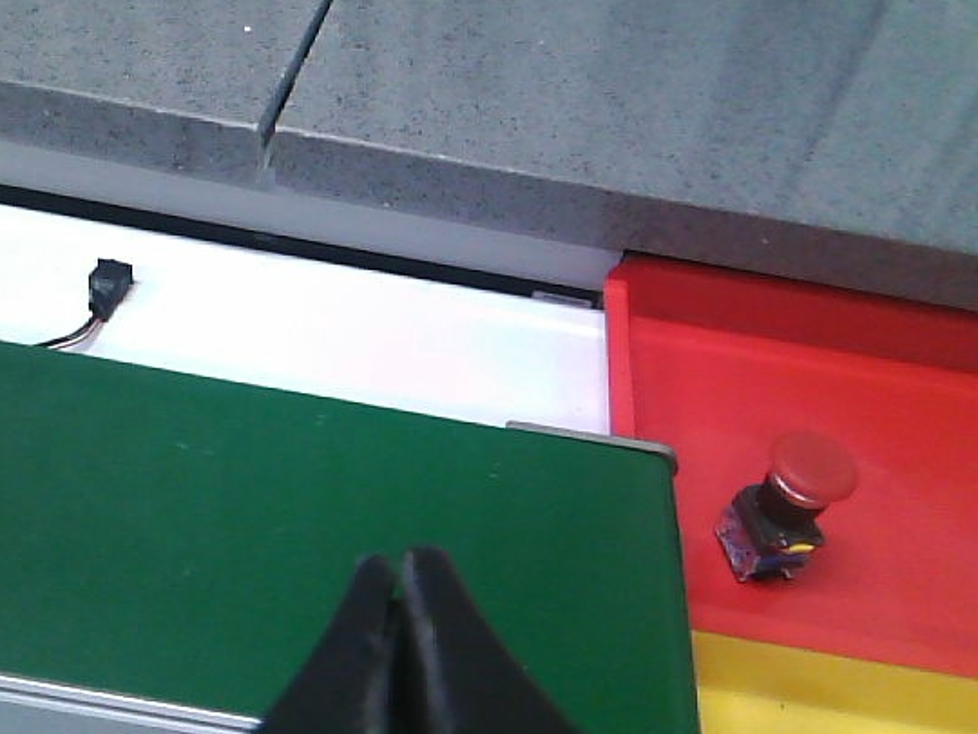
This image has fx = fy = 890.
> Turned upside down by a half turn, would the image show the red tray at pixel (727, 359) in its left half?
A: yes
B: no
A: yes
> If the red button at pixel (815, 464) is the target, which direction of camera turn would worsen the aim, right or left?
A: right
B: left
B: left
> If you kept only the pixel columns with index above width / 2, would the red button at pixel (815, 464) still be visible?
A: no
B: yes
B: yes
